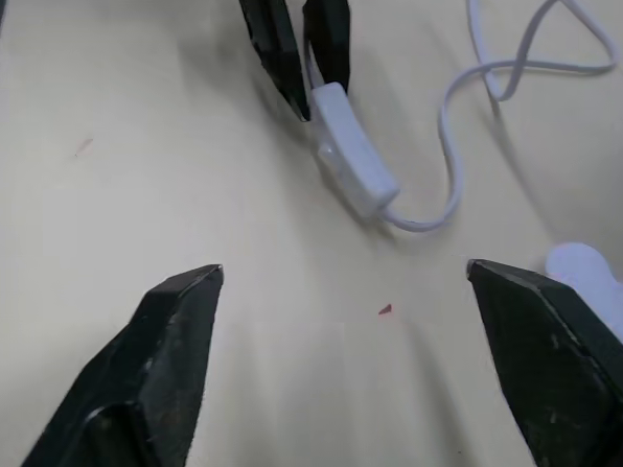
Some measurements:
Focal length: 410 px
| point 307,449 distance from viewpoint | 14.6cm. |
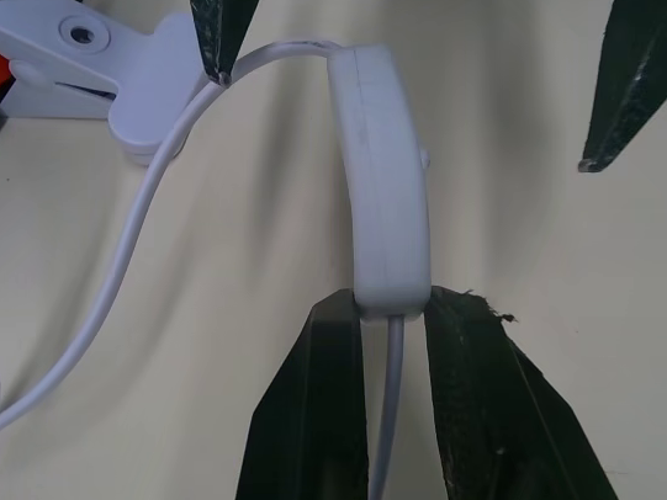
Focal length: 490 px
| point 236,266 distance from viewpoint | 17.7cm. |
